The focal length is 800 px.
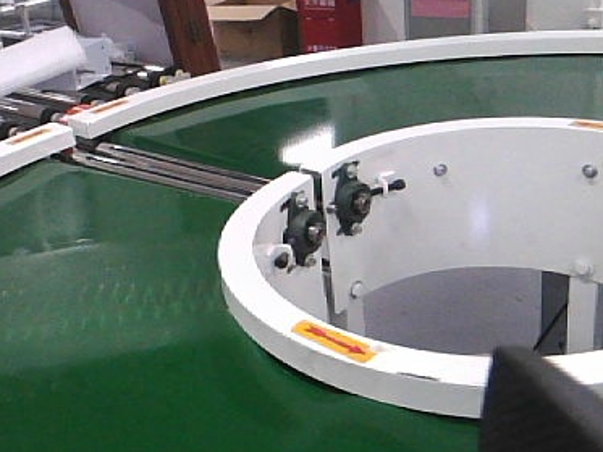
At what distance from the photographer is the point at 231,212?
1.06 m

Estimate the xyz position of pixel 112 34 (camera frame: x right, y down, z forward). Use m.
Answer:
(-0.511, -0.518, 2.109)

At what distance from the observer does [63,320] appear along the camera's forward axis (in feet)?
2.75

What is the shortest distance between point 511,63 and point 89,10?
1161 mm

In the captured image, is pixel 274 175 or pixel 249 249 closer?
pixel 249 249

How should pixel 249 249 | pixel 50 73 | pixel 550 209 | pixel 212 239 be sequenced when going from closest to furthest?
1. pixel 249 249
2. pixel 212 239
3. pixel 550 209
4. pixel 50 73

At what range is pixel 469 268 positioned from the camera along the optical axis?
1218 mm

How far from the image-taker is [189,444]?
64.7 centimetres

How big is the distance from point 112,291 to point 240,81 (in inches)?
30.52

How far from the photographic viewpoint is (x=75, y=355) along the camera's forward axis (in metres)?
0.78

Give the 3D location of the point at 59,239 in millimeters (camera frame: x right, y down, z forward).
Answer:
(-317, 18, 1020)

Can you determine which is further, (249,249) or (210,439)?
(249,249)

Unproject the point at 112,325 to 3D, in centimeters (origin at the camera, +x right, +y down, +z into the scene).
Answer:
(-19.7, 10.4, 81.9)

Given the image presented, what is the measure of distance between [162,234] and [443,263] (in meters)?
0.44

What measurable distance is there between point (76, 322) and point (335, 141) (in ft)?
1.94

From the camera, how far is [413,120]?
1.34 meters

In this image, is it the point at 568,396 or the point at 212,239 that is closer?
the point at 568,396

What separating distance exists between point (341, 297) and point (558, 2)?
2.97 m

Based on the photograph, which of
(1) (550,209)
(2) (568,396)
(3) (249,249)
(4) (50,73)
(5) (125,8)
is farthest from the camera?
(5) (125,8)

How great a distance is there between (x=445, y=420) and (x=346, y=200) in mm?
481

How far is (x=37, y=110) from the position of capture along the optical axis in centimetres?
162.2

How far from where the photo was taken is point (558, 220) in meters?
1.15

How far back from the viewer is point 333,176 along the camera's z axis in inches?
42.46
